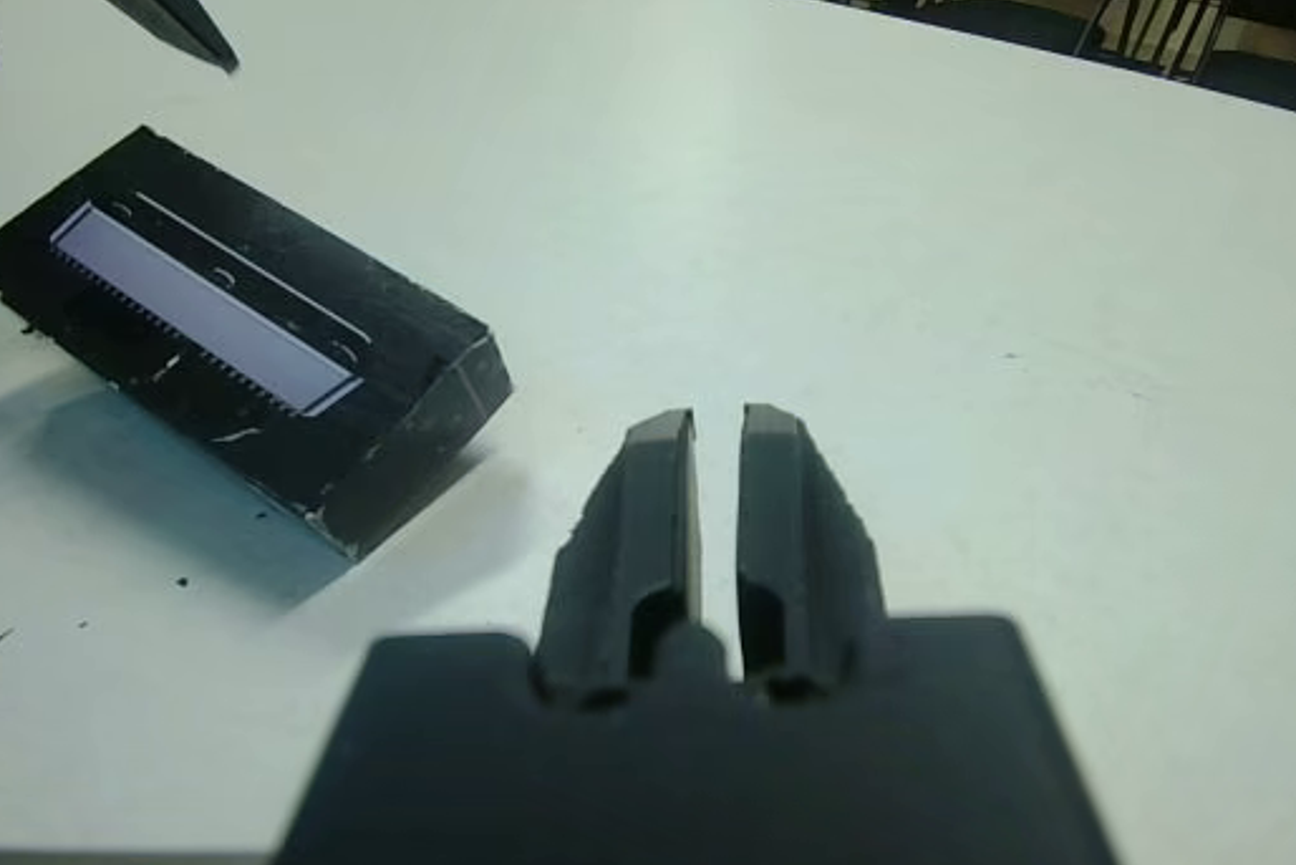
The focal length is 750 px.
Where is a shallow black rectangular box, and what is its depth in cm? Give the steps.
Location: (316, 369)
Opposite edges: (167, 420), (311, 223)
Span in the image = √((311 - 167)² + (420 - 223)²) = 244 px
Physical span ≈ 5.2 cm
Depth = focal length · physical span / span in the image = 750 · 5.2 / 244 = 16.0 cm
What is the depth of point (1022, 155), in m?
0.382
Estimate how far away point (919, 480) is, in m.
0.196
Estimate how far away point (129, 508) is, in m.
0.166
